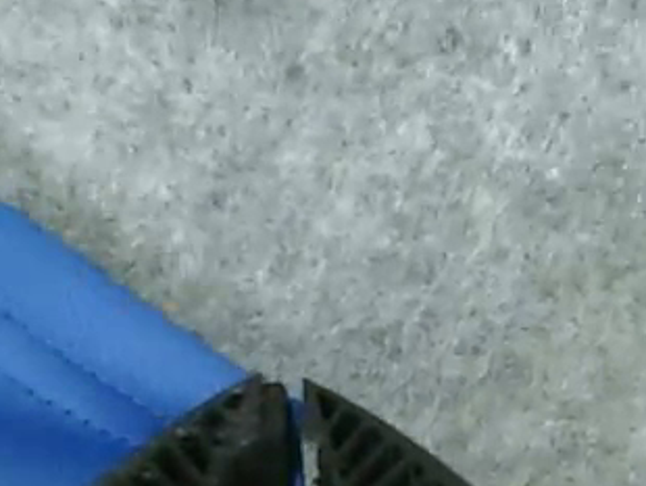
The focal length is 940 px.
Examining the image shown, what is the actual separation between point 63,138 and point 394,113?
48mm

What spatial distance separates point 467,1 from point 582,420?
2.65 inches

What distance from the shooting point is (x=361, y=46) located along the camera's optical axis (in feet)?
0.47

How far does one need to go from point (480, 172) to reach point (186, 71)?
4.6cm

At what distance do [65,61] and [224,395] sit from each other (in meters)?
0.05

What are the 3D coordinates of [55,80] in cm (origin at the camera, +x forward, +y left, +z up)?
(13.5, 3.8, 2.3)

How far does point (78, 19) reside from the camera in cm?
13.5

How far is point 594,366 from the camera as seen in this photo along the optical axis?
0.490 feet

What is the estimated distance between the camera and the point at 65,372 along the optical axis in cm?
12.8

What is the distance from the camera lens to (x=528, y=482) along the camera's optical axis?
0.15 meters

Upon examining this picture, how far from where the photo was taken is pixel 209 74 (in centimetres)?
13.8

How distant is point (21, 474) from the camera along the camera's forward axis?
0.413 ft

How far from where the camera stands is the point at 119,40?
13.6 cm

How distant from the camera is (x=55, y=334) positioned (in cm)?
12.8

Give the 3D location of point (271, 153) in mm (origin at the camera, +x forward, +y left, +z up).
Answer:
(140, 8, 13)

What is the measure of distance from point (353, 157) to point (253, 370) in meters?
0.04

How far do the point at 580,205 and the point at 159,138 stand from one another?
0.07 metres

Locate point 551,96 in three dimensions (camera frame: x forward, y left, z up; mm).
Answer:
(147, -35, 22)
